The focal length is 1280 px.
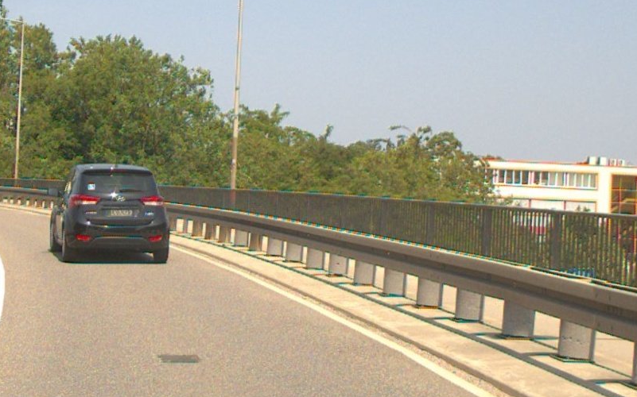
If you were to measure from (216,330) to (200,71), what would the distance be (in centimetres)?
5684

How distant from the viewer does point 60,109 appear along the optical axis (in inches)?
2718

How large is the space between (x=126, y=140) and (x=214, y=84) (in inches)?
251

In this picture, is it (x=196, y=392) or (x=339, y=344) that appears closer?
(x=196, y=392)

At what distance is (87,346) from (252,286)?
237 inches

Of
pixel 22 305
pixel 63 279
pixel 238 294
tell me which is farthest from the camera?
pixel 63 279

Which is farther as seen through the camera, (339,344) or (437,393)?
(339,344)

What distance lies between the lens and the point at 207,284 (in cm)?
1730

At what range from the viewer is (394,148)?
73.8 metres

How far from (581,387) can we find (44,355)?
14.0 ft

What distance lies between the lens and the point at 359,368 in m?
10.2

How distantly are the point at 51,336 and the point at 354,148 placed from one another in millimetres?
64763

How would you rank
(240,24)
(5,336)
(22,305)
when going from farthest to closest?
(240,24) > (22,305) > (5,336)

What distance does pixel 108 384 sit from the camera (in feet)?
29.8

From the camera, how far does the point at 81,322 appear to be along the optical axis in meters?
12.8

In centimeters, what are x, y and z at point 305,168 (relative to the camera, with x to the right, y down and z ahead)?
(-77, -163, 7430)

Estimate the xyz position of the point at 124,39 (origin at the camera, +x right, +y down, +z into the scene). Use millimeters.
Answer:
(-11299, -8866, 74123)

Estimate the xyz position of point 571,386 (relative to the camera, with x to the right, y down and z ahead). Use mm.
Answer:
(1711, 1217, 9004)

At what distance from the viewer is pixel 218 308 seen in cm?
1435

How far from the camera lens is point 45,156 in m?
62.9

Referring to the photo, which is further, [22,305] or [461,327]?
[22,305]

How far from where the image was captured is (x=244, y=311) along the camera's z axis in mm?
14072

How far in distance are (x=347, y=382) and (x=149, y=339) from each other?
2.58m
